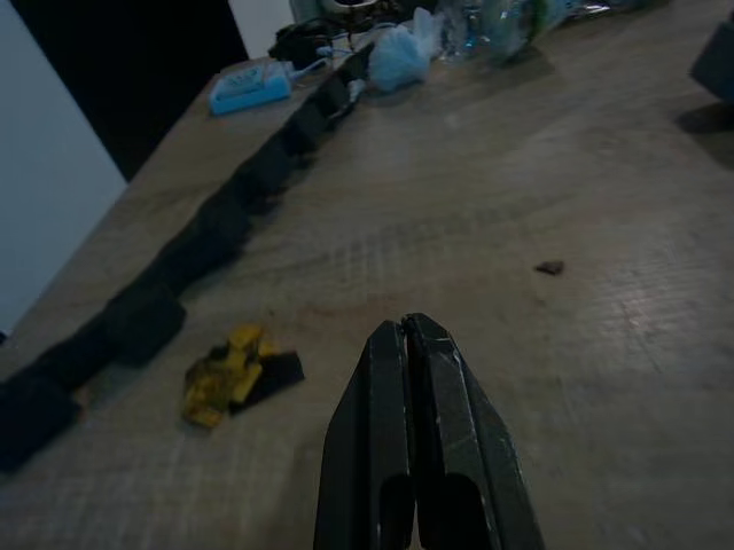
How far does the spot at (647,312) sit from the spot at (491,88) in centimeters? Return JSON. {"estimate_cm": 25.4}
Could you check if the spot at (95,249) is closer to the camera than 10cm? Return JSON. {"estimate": false}
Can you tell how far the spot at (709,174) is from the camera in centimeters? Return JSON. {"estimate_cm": 23.1}
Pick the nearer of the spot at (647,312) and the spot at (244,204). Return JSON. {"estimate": "spot at (647,312)"}
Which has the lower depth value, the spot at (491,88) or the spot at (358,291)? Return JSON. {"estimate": "spot at (358,291)"}
